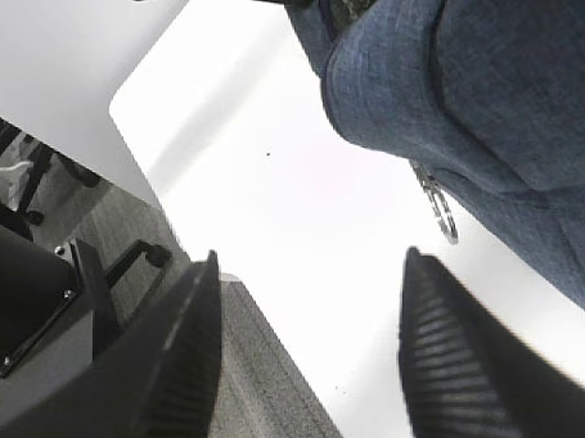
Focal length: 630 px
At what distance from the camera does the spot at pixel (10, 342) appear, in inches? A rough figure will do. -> ~20 inches.
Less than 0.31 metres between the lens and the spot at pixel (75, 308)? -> No.
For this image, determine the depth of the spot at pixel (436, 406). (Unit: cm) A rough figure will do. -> ~10 centimetres.
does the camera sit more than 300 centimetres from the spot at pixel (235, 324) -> No.
